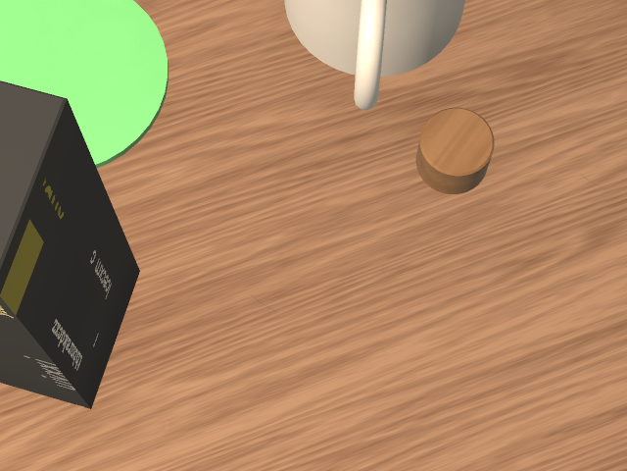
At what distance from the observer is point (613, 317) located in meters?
0.53

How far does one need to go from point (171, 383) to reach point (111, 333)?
3.3 cm

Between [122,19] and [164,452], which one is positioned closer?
[164,452]

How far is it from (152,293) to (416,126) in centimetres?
13.7

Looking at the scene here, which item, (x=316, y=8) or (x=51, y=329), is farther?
(x=316, y=8)

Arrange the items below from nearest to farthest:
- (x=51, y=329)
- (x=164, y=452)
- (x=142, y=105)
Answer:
1. (x=51, y=329)
2. (x=164, y=452)
3. (x=142, y=105)

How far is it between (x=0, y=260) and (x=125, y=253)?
14.3 centimetres

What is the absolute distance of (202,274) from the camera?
21.22 inches

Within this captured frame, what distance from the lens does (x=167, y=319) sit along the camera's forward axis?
0.53m

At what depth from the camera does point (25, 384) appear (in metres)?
0.51

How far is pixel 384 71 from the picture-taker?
56.4cm

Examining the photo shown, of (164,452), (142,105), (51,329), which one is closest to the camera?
(51,329)

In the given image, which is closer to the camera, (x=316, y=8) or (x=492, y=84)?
(x=316, y=8)

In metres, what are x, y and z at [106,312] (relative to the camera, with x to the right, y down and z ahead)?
(-0.081, 0.030, 0.500)

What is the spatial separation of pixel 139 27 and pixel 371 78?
132 mm

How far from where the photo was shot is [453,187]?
543 millimetres

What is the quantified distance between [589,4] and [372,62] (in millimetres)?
144

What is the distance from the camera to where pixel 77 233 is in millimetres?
431

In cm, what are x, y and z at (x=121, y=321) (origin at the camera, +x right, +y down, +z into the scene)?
(-8.0, 3.6, 53.0)

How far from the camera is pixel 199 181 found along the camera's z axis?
0.55 meters

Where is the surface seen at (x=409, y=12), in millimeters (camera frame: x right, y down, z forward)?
(39, -91, 518)

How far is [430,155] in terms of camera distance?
1.745 feet

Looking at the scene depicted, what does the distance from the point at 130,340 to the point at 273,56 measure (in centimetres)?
14.4
